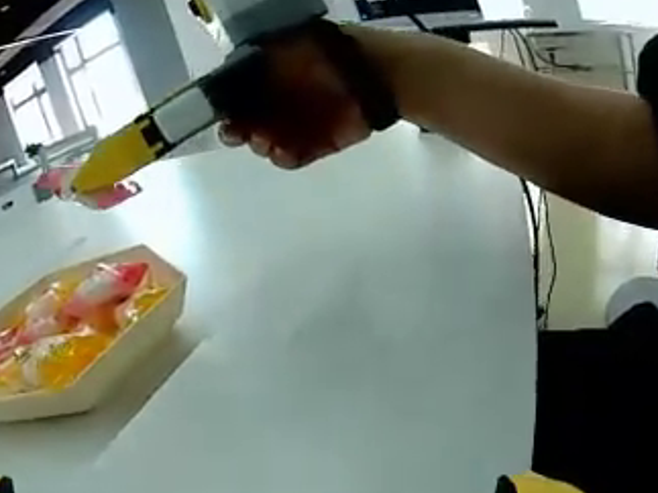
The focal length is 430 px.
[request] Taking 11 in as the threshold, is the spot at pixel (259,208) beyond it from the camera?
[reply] yes
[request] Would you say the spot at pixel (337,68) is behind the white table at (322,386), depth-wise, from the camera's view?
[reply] yes
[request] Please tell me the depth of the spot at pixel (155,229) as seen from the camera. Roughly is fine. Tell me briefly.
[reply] The spot at pixel (155,229) sits 50 cm from the camera.
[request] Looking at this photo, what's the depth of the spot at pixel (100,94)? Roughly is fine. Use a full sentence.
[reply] The spot at pixel (100,94) is at a depth of 456 cm.
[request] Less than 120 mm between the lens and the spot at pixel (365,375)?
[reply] no
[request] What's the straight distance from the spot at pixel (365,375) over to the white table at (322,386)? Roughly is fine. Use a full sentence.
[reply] Measured point to point, the spot at pixel (365,375) and the white table at (322,386) are 2 cm apart.
